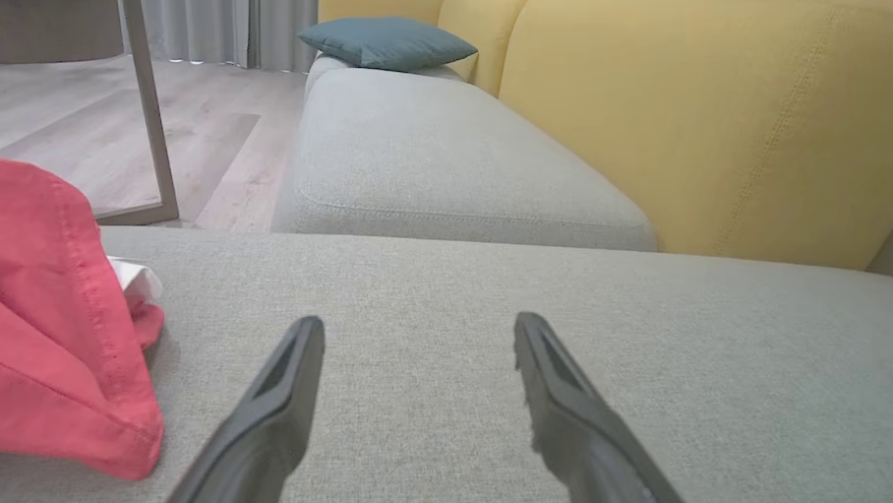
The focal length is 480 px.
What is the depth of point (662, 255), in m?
0.510
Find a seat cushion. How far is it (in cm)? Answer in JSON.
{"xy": [422, 164], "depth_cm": 71.2}
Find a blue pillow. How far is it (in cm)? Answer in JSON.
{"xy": [379, 43], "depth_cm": 157.3}
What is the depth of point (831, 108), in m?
0.572
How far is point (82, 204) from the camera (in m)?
0.267
